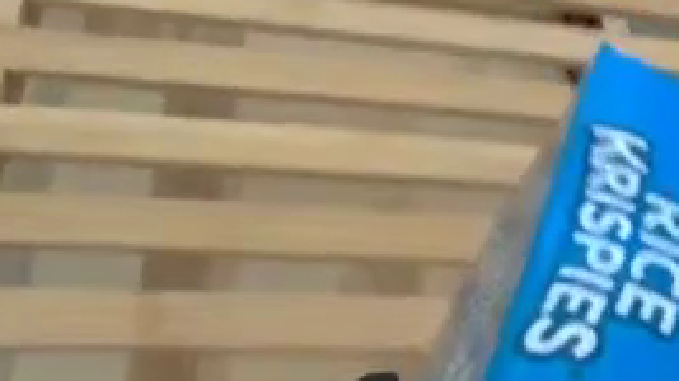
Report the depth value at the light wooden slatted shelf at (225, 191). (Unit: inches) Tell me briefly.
Roughly 9.7 inches.
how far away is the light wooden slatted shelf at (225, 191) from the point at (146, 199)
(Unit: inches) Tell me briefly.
0.8 inches or so.
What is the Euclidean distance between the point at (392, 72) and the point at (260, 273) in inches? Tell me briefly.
That's roughly 3.1 inches.
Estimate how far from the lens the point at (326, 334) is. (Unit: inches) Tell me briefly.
8.5 inches.
